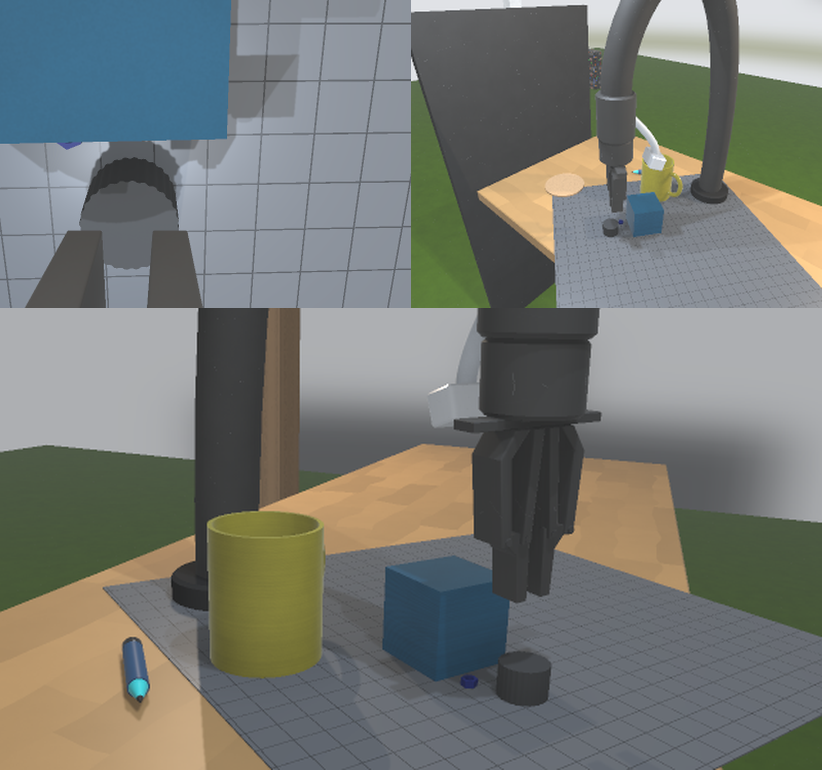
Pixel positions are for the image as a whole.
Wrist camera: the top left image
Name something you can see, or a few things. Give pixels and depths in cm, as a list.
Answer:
- block (78, 16): 9.2 cm
- cap (130, 209): 15.1 cm

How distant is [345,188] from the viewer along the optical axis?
0.598 ft

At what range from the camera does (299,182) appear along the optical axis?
179 millimetres

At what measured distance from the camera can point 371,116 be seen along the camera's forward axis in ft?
0.569

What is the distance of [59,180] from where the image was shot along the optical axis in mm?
168

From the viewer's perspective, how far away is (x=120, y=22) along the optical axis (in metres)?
0.094

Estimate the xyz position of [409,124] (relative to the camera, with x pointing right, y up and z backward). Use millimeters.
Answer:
(75, 11, -176)

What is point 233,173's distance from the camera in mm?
175

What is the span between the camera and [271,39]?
16.0 cm

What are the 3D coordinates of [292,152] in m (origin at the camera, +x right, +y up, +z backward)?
(0.032, 0.001, -0.175)

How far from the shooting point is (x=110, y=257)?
156 mm

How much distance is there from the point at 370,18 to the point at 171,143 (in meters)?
0.081
